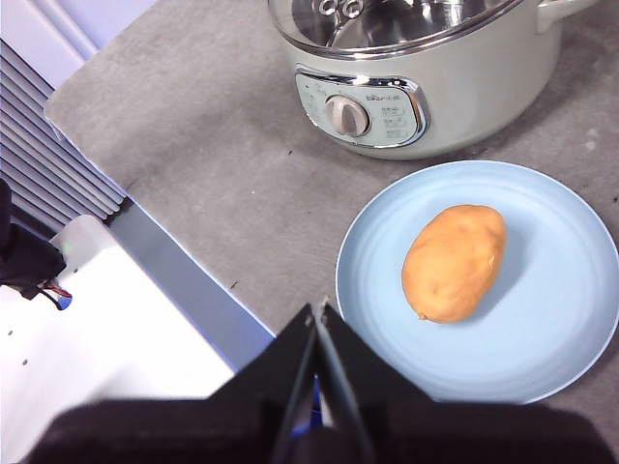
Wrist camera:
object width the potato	6.0 cm.
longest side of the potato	9.2 cm.
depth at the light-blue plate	30.9 cm.
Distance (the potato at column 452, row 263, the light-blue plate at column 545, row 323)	8.3 cm.
